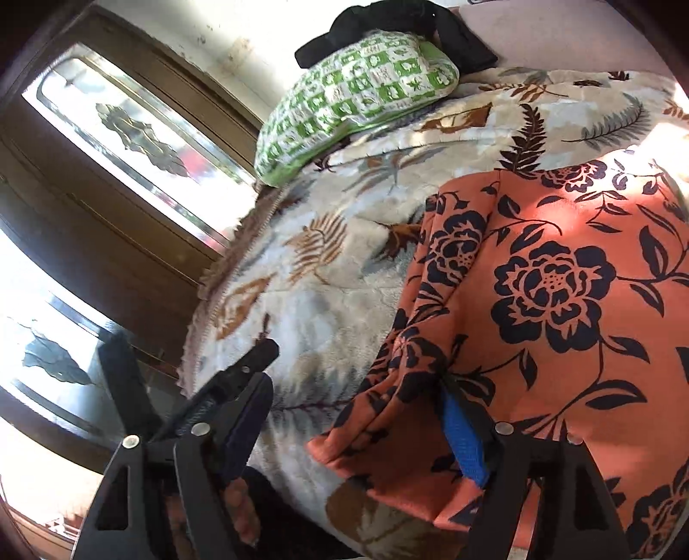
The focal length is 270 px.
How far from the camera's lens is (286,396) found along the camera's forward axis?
0.252m

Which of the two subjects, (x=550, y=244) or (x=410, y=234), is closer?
(x=550, y=244)

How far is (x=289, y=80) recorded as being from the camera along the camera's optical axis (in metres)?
0.776

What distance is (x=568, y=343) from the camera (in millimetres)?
113

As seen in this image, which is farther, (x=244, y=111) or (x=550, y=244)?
(x=244, y=111)

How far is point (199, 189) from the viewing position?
2.726 feet

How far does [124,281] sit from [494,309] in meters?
0.984

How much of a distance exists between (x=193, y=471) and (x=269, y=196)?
0.689 m

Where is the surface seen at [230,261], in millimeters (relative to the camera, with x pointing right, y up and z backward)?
(-272, 97, -559)

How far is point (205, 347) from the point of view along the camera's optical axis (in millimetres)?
440

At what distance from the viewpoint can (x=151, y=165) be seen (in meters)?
0.665

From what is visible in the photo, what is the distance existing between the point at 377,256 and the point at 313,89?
41.0 cm

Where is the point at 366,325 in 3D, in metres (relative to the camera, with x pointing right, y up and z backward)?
(0.015, -0.019, -0.242)

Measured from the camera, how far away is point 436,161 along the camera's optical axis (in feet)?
1.024

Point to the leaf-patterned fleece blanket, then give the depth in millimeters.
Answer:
(327, 310), 274 millimeters

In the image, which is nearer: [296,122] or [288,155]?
[296,122]

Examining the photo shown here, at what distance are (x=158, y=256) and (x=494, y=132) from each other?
3.200 ft

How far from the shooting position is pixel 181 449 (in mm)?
58
